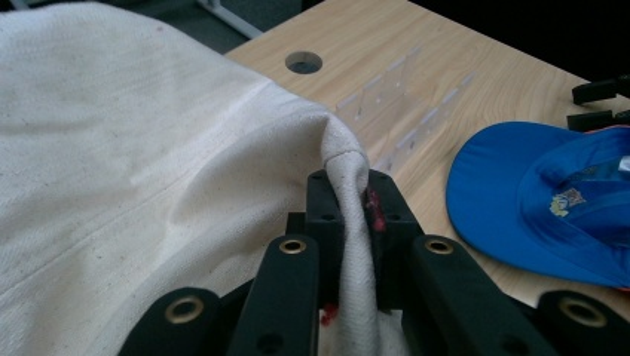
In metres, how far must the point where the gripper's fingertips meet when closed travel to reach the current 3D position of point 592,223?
0.27

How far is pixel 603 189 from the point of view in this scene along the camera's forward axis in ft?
0.92

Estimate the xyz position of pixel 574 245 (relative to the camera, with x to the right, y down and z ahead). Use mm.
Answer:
(220, 57, 271)

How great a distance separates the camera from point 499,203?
1.019ft

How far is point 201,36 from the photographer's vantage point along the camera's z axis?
1.50 metres

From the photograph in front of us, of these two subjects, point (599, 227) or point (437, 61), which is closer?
point (599, 227)

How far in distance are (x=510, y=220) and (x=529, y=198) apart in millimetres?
34

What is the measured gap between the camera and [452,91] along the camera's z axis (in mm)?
407

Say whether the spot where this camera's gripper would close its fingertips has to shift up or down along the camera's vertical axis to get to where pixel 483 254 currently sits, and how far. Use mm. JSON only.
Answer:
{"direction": "down", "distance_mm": 60}

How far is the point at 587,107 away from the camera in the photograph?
41.0 centimetres

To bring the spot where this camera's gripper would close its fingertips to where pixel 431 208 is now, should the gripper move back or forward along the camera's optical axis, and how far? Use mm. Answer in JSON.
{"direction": "forward", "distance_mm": 199}

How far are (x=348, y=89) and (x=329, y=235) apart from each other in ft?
1.13

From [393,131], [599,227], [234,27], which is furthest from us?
[234,27]

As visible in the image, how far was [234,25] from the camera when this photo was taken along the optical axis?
1.53m

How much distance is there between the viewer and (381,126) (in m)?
0.36

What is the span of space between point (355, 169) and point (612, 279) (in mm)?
272

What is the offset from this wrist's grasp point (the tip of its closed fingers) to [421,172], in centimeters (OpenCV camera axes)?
(10.0, -1.3, 22.2)

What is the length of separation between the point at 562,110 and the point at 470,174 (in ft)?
0.64

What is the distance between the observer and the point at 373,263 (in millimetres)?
83

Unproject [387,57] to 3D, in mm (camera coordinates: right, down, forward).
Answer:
(98, -167, 441)

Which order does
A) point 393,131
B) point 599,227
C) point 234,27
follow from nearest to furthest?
1. point 599,227
2. point 393,131
3. point 234,27

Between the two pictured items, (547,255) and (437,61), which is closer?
(547,255)

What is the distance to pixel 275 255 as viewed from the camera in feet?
0.23

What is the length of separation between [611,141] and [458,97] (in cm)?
15.7

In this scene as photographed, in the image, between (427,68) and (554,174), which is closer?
(554,174)

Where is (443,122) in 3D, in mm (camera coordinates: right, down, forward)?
(150, -66, 376)

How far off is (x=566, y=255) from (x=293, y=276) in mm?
303
